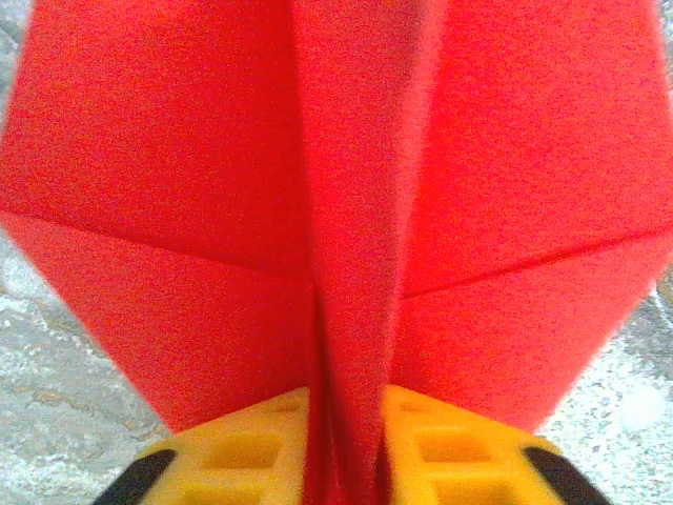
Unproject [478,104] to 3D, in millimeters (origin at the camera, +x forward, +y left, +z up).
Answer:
(77, -26, 28)

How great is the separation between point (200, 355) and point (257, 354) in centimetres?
1.2

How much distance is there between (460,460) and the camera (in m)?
0.07

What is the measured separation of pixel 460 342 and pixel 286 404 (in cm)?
3.8

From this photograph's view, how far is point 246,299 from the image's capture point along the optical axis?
0.08 metres

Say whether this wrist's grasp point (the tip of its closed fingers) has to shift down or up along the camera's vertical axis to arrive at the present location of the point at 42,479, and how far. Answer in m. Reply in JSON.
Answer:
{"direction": "down", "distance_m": 0.017}

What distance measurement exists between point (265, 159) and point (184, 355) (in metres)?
0.04

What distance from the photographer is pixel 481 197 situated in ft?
0.27

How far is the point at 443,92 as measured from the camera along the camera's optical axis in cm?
7.6

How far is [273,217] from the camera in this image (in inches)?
3.17

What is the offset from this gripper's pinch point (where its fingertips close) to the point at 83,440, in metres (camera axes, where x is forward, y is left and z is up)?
(0.000, 0.060, -0.008)

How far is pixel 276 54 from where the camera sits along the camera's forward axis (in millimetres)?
73

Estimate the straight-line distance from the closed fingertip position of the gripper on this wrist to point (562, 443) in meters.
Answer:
0.06

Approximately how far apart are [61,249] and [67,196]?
0.43 inches

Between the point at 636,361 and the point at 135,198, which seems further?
the point at 636,361

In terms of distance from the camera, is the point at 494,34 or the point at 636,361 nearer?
the point at 494,34

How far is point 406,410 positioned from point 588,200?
56mm

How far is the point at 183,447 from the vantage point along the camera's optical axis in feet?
0.21

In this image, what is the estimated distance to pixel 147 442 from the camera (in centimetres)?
9.4

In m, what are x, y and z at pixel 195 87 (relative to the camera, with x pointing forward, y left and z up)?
(0.075, 0.027, 0.030)

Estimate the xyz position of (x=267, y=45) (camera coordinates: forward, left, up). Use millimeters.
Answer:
(72, 13, 37)

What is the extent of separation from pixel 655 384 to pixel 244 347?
10.0 cm

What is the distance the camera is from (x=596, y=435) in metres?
0.10

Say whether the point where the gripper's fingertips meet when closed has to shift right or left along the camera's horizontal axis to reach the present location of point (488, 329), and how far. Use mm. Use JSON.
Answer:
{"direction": "right", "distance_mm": 30}
